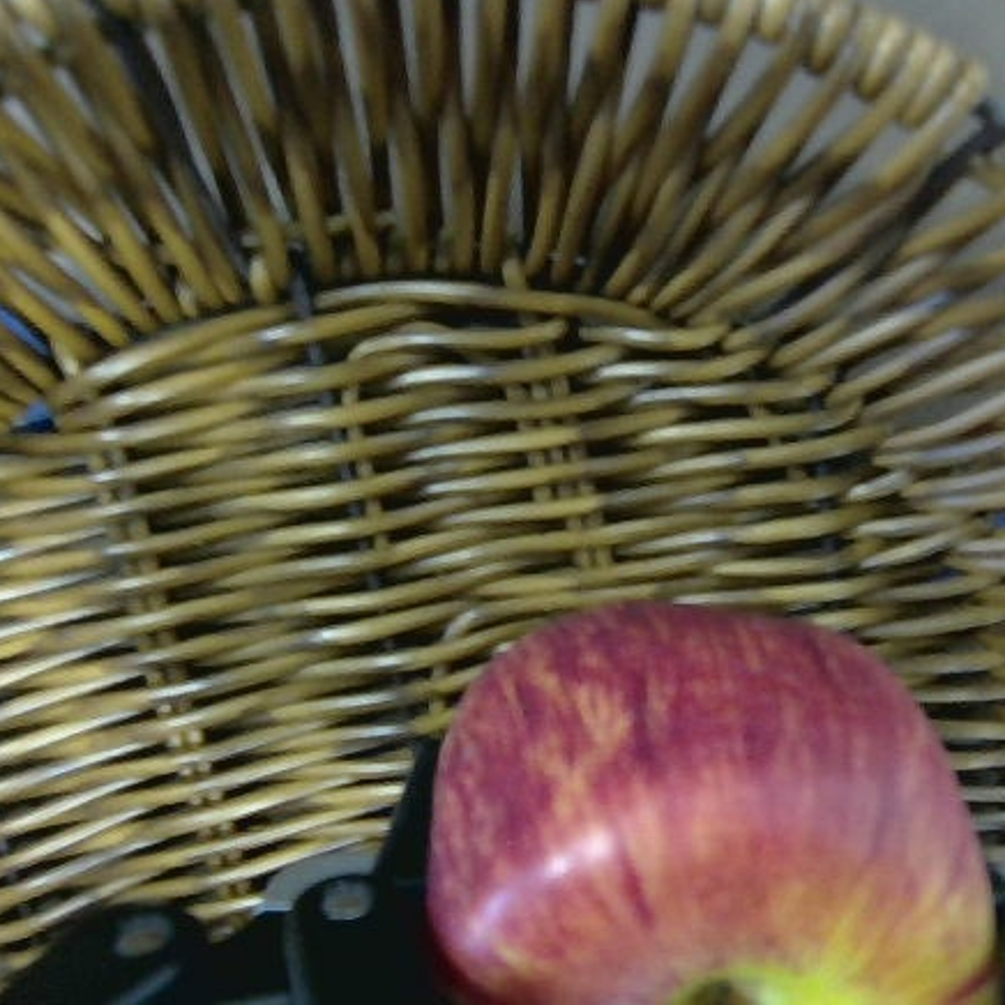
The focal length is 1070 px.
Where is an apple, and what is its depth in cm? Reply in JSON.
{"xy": [699, 807], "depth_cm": 9.7}
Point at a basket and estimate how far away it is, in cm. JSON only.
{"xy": [321, 300], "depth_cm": 14.6}
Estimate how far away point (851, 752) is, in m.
0.101
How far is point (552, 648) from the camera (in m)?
0.115
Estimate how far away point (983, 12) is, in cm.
14.8
